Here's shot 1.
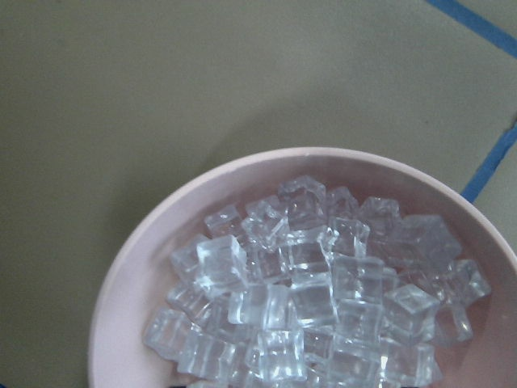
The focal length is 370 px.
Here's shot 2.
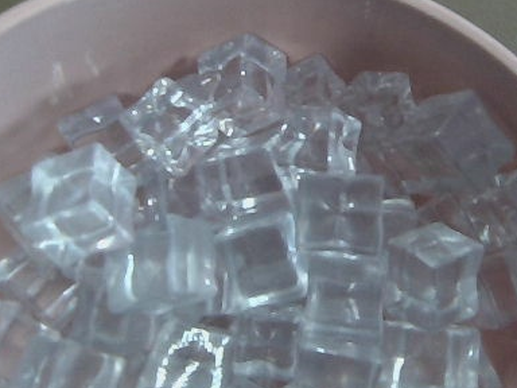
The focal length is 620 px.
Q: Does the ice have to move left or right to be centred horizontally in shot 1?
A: right
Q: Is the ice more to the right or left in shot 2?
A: right
